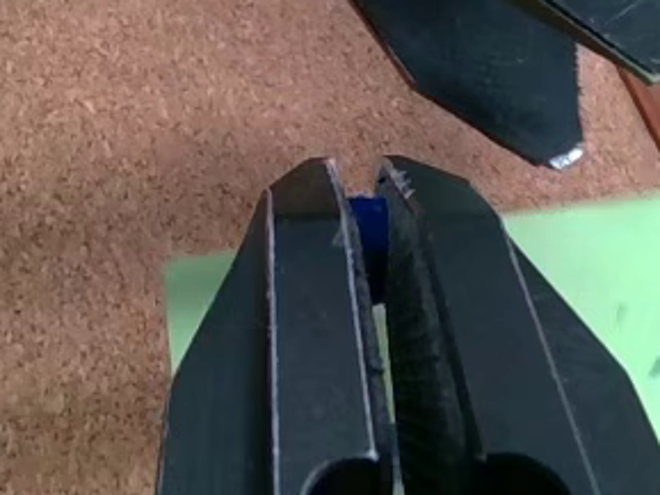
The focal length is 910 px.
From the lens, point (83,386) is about 157 millimetres away.
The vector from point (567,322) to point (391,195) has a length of 23 millimetres.
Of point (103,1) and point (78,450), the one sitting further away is point (103,1).
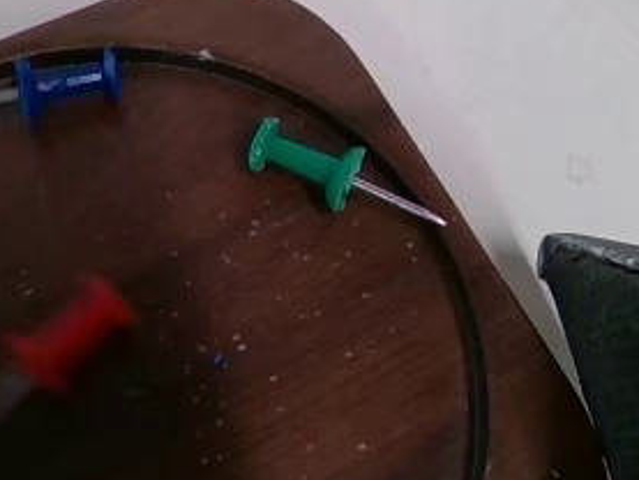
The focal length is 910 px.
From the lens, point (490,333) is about 114 millimetres away.
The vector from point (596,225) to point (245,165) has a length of 47 millimetres.
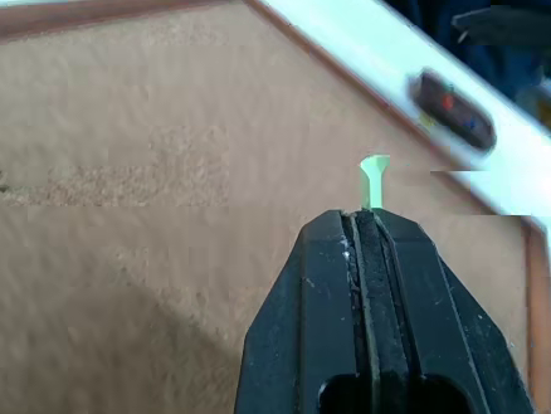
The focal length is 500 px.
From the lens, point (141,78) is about 231 millimetres away.
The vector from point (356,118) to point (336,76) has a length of 54 millimetres.
